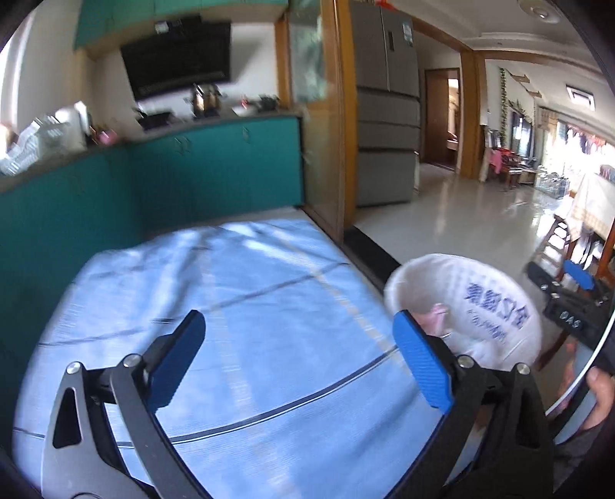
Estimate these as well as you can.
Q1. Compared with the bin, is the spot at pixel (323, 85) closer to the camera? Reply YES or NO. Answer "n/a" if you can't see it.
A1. NO

